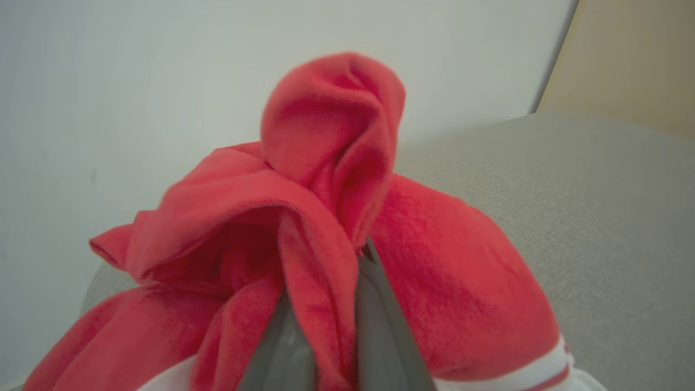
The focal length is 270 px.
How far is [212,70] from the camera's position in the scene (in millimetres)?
329

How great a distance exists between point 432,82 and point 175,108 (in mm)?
463

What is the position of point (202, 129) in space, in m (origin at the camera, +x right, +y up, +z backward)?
(-0.193, 0.088, -0.357)

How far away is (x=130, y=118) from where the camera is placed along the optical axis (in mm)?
302

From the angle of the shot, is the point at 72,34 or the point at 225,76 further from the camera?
the point at 225,76

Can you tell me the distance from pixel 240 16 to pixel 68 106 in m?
0.210

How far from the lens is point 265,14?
0.327 metres

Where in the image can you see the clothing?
[326,163]

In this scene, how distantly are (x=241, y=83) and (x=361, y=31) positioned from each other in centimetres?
20.1

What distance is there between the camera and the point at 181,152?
355 mm

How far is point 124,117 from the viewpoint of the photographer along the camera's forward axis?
0.298 m

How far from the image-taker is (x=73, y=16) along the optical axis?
0.232 metres

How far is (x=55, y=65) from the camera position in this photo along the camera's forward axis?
241 mm

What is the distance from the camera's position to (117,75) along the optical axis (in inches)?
10.86

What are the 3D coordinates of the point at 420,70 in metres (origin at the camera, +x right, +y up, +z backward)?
(0.146, 0.239, -0.511)

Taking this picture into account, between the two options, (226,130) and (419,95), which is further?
(419,95)

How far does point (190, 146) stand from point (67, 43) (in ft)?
0.505

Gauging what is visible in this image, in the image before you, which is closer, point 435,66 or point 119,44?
point 119,44
